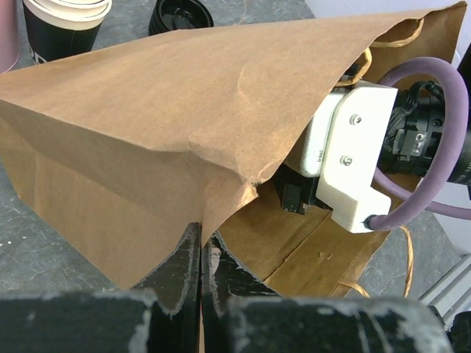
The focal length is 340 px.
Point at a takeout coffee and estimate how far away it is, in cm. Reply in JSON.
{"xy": [63, 23], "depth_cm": 33.3}
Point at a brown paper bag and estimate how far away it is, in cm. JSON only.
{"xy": [144, 129], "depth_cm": 14.0}
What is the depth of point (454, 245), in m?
0.680
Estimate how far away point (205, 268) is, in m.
0.097
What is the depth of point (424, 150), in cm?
21.3
